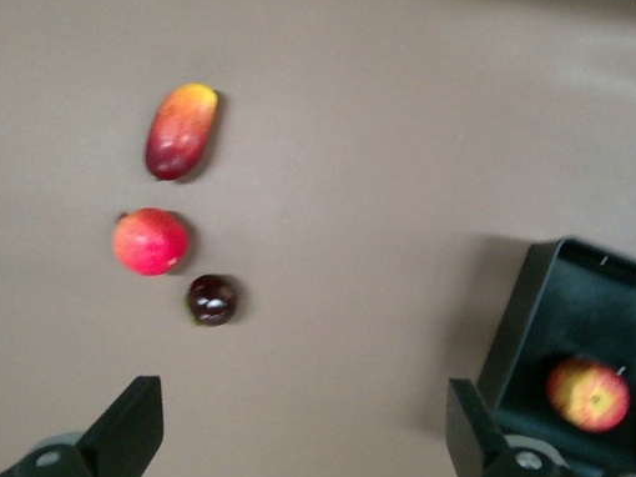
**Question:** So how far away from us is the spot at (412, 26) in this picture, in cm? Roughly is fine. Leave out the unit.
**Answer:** 56

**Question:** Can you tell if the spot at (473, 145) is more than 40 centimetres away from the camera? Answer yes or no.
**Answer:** Yes

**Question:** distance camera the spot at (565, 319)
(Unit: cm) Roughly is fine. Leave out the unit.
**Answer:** 56

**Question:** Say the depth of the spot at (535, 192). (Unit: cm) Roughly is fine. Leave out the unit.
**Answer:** 56

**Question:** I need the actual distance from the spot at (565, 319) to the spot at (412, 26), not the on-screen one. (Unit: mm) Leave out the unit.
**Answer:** 393

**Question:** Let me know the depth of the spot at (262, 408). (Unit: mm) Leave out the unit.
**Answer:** 608

